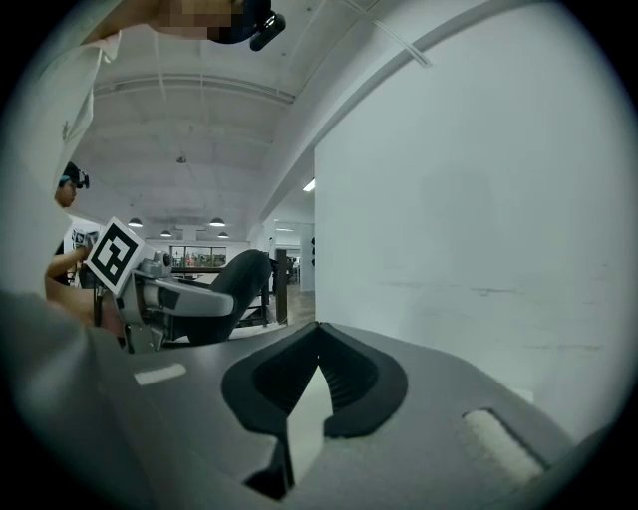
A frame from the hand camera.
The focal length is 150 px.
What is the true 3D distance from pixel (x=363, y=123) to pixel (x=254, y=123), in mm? 2549 mm
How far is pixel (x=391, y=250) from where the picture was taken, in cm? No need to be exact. 57 cm
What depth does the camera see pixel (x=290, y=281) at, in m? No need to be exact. 5.00 m
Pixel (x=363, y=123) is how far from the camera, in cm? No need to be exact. 67 cm
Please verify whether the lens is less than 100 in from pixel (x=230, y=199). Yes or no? no
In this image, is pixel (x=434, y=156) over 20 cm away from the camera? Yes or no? yes
